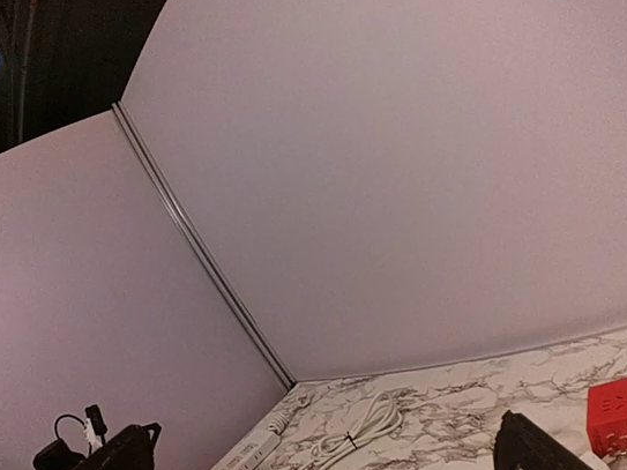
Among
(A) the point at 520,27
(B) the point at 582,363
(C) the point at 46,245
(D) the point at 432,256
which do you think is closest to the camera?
(A) the point at 520,27

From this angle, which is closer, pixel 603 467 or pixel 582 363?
pixel 603 467

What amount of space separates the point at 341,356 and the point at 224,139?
555 mm

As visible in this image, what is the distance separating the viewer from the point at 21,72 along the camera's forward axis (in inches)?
79.23

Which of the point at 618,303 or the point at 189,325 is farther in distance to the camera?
the point at 189,325

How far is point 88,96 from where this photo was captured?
8.551 ft

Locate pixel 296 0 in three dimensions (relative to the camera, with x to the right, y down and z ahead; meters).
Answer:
(-0.029, -0.391, 0.588)

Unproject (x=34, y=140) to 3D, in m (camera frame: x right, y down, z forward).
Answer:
(-0.743, -0.258, 0.863)

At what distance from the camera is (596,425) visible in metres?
0.287

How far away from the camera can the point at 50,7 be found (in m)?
1.771

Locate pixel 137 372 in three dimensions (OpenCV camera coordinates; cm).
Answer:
(-42.1, 32.6, 85.3)

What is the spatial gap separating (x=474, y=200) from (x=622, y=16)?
339 millimetres

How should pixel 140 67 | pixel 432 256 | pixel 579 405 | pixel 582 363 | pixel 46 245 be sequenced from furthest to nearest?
1. pixel 140 67
2. pixel 46 245
3. pixel 432 256
4. pixel 582 363
5. pixel 579 405

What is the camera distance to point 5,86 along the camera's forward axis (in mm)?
2045

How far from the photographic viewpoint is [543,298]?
54.0 cm

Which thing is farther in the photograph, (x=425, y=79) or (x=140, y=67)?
(x=140, y=67)

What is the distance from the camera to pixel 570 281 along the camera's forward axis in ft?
1.644

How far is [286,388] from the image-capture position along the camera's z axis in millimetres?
1079

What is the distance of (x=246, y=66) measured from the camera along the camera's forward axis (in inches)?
28.12

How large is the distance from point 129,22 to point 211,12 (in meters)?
2.095

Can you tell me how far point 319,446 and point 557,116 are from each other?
664 millimetres

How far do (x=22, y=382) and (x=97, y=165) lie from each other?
23.19 inches

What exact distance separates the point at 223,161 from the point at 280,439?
0.617m
